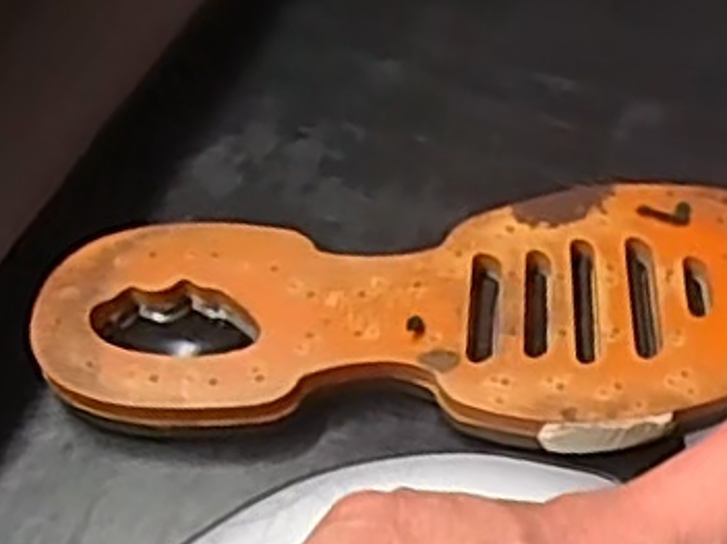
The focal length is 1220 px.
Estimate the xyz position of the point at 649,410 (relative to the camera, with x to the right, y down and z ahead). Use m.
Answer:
(0.096, 0.046, 0.399)

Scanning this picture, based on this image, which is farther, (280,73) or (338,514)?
(280,73)

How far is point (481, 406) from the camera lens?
40.8cm

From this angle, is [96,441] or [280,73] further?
[280,73]

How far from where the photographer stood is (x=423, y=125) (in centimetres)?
52.6

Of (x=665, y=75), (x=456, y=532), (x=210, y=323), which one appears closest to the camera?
(x=456, y=532)

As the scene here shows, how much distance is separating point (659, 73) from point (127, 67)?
0.232m

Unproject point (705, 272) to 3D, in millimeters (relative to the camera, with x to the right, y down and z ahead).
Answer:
(123, 0, 433)

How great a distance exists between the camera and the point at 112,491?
427mm

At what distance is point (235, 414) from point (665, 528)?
16.7 centimetres

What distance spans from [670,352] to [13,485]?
23.2 centimetres

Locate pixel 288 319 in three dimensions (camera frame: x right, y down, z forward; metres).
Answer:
(-0.026, 0.017, 0.440)

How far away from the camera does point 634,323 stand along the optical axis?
0.421 metres

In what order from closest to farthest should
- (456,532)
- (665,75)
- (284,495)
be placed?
(456,532)
(284,495)
(665,75)

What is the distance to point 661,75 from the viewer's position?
536 mm

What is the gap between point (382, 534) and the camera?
0.316 metres

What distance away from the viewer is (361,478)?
424 millimetres

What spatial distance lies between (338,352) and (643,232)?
12.1cm

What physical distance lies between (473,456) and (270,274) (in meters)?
0.100

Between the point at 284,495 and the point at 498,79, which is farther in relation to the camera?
the point at 498,79

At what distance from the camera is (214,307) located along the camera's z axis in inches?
18.09

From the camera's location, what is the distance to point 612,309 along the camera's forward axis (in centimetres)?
42.6

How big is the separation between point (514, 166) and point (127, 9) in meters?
0.190
